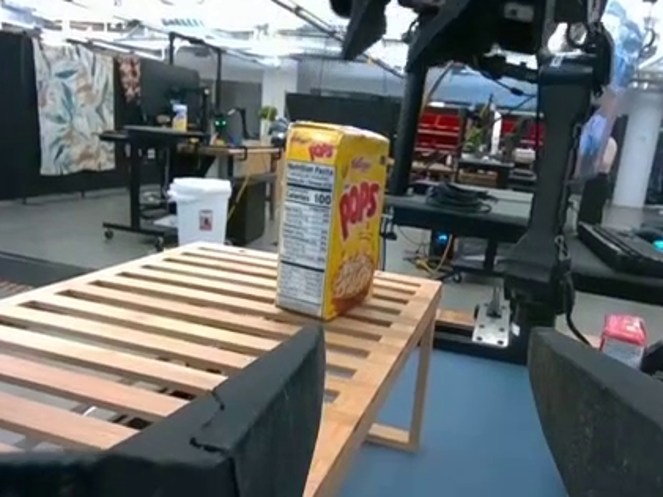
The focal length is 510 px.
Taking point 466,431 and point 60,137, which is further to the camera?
point 60,137

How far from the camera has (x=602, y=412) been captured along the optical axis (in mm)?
73

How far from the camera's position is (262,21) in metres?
5.269

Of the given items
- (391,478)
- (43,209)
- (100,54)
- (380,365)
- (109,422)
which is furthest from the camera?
(100,54)

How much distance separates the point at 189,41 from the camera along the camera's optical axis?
17.741 ft

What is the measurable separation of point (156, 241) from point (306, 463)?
447.8cm

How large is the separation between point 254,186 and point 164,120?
0.989 meters

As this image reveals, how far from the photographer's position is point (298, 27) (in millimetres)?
5257

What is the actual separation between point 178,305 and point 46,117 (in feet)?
19.513

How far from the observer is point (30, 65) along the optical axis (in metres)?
5.277

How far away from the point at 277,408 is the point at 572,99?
0.630m

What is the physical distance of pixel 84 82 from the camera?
5741 millimetres

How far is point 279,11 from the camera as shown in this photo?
522.8cm

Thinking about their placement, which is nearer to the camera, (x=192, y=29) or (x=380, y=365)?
(x=380, y=365)

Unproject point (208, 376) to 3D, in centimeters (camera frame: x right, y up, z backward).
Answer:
(-6.0, -6.3, -25.6)

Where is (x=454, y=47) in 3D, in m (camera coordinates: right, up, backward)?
(0.086, 0.140, -0.351)

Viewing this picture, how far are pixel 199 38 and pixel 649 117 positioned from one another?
14.854 feet

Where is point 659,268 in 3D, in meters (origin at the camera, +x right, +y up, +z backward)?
(0.665, -0.040, -0.971)

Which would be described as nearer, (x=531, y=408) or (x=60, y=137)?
(x=531, y=408)

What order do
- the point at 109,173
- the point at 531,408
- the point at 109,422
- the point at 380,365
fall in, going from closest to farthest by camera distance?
the point at 109,422 → the point at 380,365 → the point at 531,408 → the point at 109,173

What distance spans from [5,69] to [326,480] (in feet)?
19.663

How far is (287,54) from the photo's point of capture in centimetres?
535.5

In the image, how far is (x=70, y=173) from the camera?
574.4 cm
